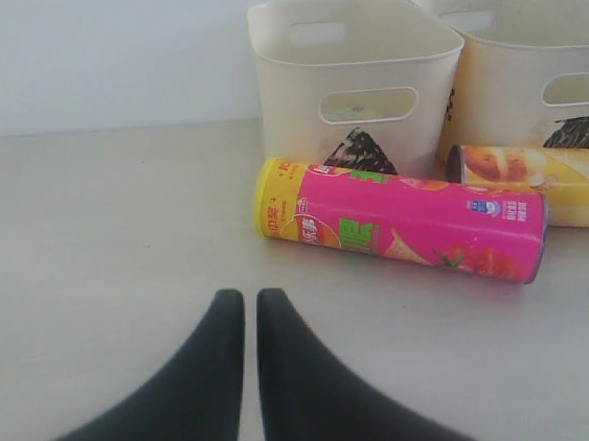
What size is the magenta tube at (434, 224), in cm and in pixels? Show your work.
Physical span: about 20.9 cm
Edges: (254, 201), (543, 239)
Span in the image = sqrt((543 - 254)^2 + (239 - 201)^2) = 291 px
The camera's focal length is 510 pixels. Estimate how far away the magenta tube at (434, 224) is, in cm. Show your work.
Distance = focal length * physical span / span in the image = 510 * 20.9 / 291 = 36.6 cm
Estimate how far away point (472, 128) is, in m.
0.484
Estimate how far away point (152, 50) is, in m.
0.642
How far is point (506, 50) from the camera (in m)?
0.427
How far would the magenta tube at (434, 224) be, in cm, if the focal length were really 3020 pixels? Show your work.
Distance = focal length * physical span / span in the image = 3020 * 20.9 / 291 = 216.9 cm
